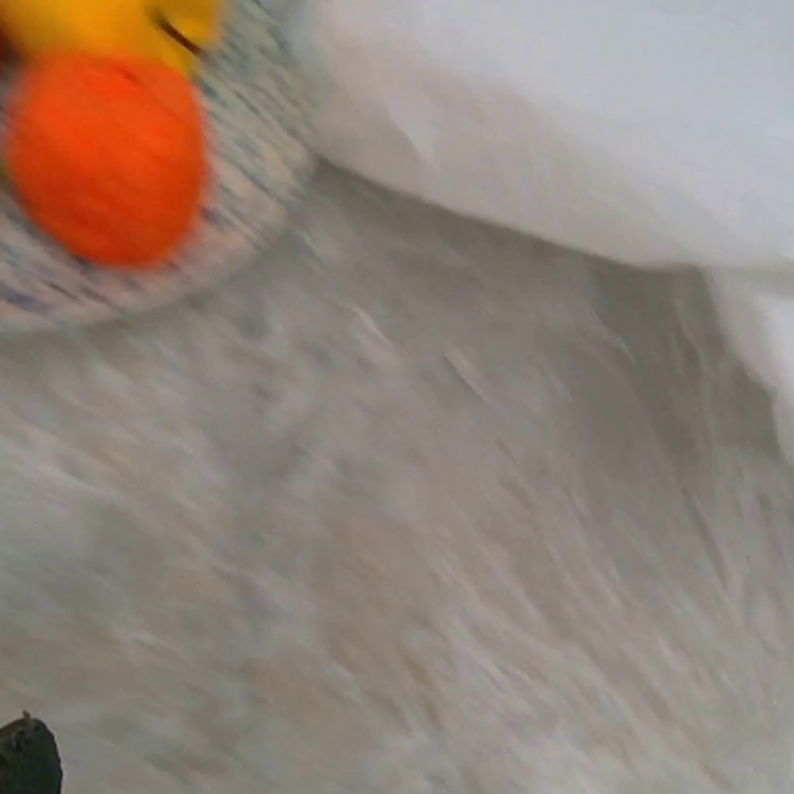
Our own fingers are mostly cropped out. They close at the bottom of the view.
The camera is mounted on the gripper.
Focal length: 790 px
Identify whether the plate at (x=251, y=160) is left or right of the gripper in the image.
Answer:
Left.
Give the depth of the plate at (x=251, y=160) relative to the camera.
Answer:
30.2 cm.
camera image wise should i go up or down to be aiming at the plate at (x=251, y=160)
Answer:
Up.
